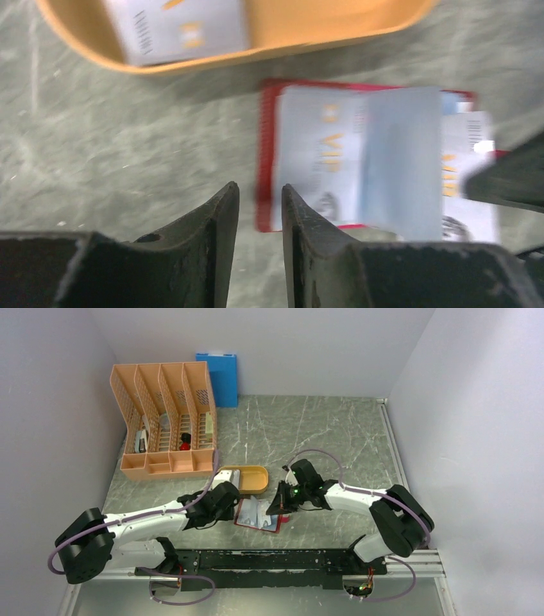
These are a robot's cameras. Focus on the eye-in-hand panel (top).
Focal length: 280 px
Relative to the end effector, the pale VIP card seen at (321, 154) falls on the right.
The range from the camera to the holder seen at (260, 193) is 0.189 m.
